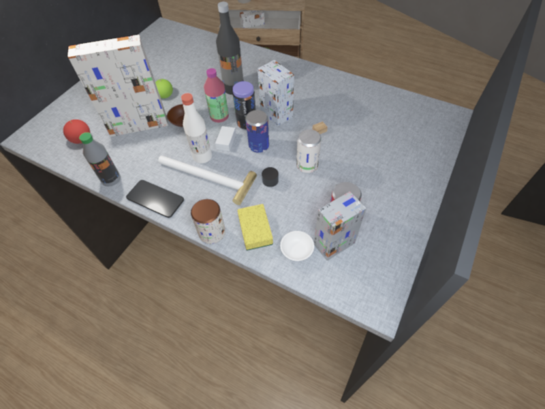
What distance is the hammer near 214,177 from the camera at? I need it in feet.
3.6
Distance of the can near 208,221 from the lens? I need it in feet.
3.0
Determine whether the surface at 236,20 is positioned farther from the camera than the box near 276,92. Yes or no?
yes
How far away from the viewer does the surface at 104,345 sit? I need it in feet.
5.9
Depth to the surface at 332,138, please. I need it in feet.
4.0
